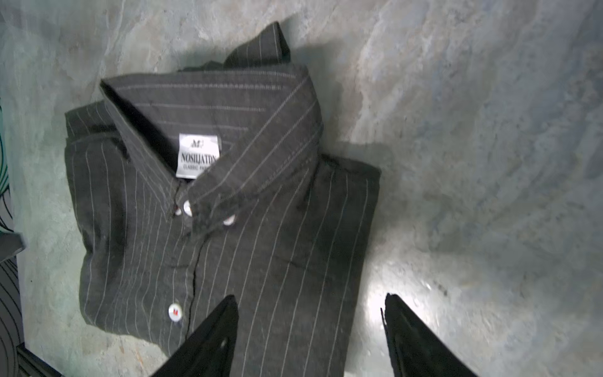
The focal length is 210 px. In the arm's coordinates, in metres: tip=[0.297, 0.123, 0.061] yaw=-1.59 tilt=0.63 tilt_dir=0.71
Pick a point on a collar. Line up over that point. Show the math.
Collar: pixel (258, 93)
Spot straight below the gripper: (329, 279)
Offset right in the image: about -0.038 m
Offset up in the image: about 0.099 m
Image right, in the arm's axes = (cos(yaw), sin(yaw)) = (cos(-1.59), sin(-1.59)) = (-0.019, -1.000)
Image up, in the arm's axes = (-sin(yaw), cos(yaw)) = (1.000, -0.019)
Move = offset right * image right + offset up * image up = -0.038 * (-0.019, -1.000) + 0.099 * (1.000, -0.019) = (0.100, 0.036) m
Goal = tip + move = (0.297, 0.123) + (0.100, 0.036) = (0.397, 0.159) m
Length of the move = sqrt(0.100^2 + 0.036^2) = 0.106 m
Lined up before the move (within 0.02 m)? 0.106 >= 0.02, so no
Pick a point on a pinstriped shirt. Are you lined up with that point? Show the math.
Pinstriped shirt: pixel (166, 255)
Spot straight below the gripper: (329, 279)
Offset right in the image: about -0.131 m
Offset up in the image: about -0.003 m
Image right, in the arm's axes = (cos(yaw), sin(yaw)) = (cos(-1.59), sin(-1.59)) = (-0.019, -1.000)
Image up, in the arm's axes = (-sin(yaw), cos(yaw)) = (1.000, -0.019)
Move = offset right * image right + offset up * image up = -0.131 * (-0.019, -1.000) + (-0.003) * (1.000, -0.019) = (-0.001, 0.131) m
Goal = tip + move = (0.297, 0.123) + (-0.001, 0.131) = (0.296, 0.254) m
Length of the move = sqrt((-0.001)^2 + 0.131^2) = 0.131 m
Lined up (within 0.02 m)? 0.131 >= 0.02, so no
